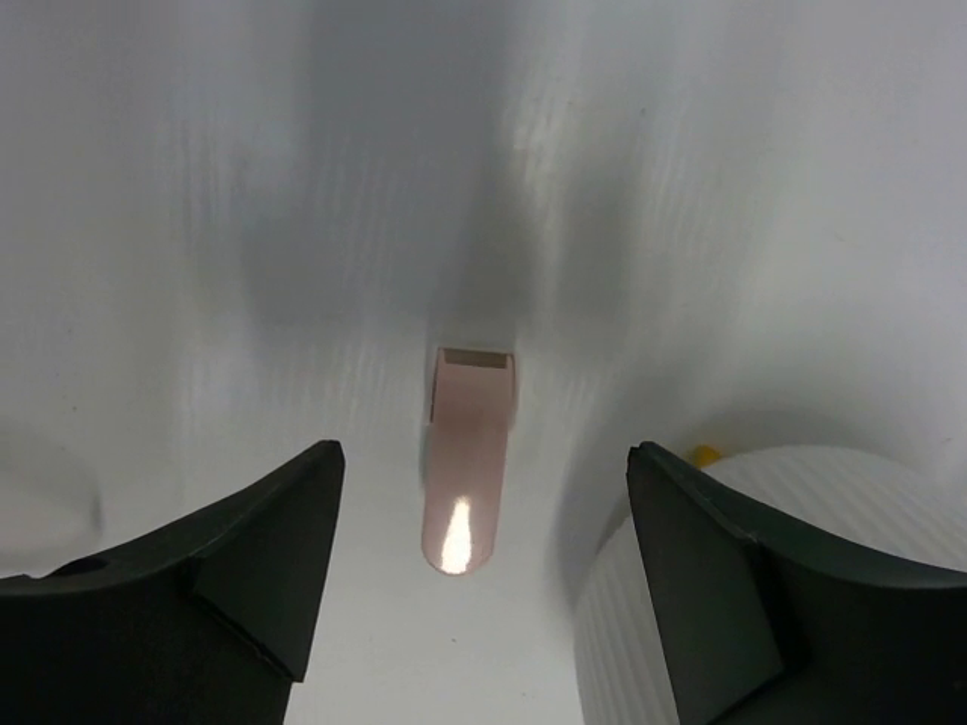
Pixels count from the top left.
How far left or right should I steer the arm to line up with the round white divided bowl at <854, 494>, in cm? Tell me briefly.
For the round white divided bowl at <854, 494>: 10 centimetres right.
